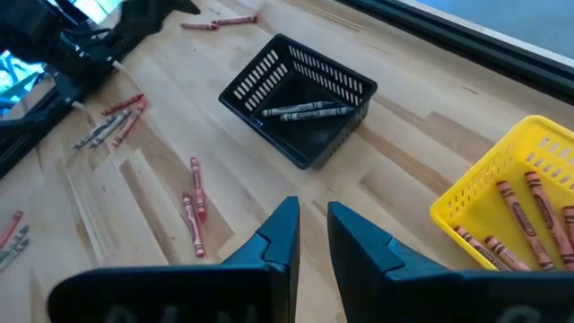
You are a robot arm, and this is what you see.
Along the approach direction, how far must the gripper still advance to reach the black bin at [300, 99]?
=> about 28 cm
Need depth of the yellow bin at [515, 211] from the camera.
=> about 24 cm
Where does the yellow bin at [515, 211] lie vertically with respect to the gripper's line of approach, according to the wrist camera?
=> down: 7 cm
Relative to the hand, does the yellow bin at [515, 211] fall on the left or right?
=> right
